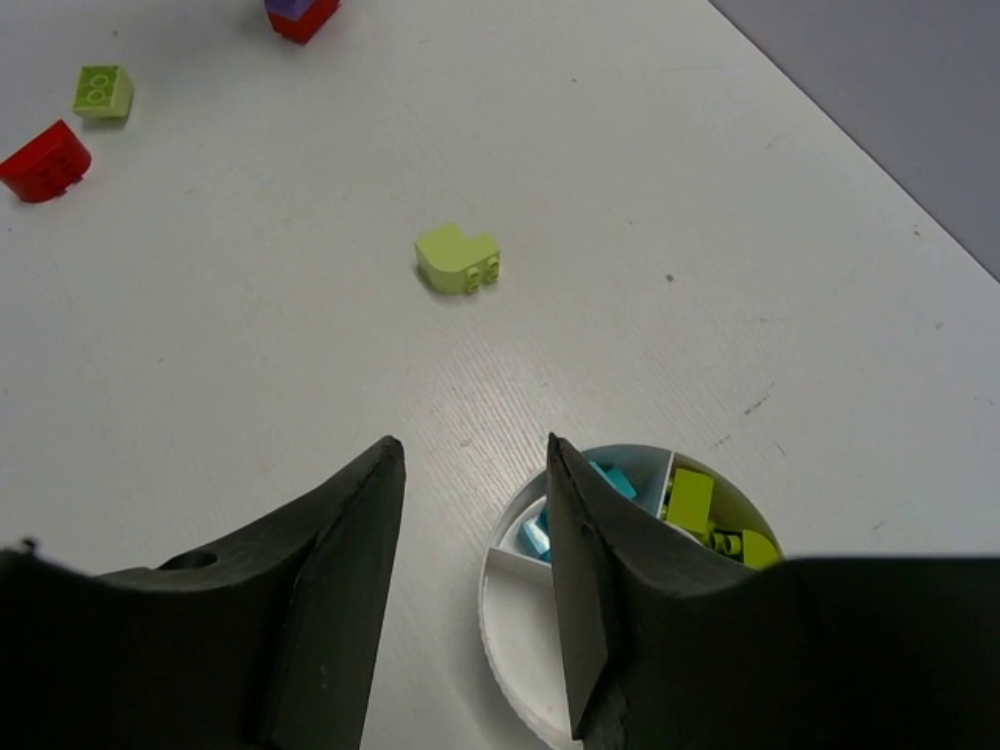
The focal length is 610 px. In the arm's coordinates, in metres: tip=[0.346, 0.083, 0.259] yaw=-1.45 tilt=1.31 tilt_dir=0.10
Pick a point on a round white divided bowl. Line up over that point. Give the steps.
Round white divided bowl: pixel (519, 632)
Going straight down, the gripper lands at: (471, 576)
Gap right in the image ~ 0.027 m
Gap up in the image ~ -0.033 m
Image right, in the arm's axes = (cos(yaw), sin(yaw)) = (cos(-1.45), sin(-1.45)) = (0.121, -0.993)
Image up, in the arm's axes = (-sin(yaw), cos(yaw)) = (0.993, 0.121)
Move = gap right * image right + gap up * image up = 0.027 * (0.121, -0.993) + (-0.033) * (0.993, 0.121) = (-0.030, -0.031) m
Goal = tip + move = (0.346, 0.083) + (-0.030, -0.031) = (0.316, 0.052) m
Distance to move = sqrt((-0.030)**2 + (-0.031)**2) = 0.043 m
Lined up to begin with (within 0.02 m)? 0.043 >= 0.02, so no
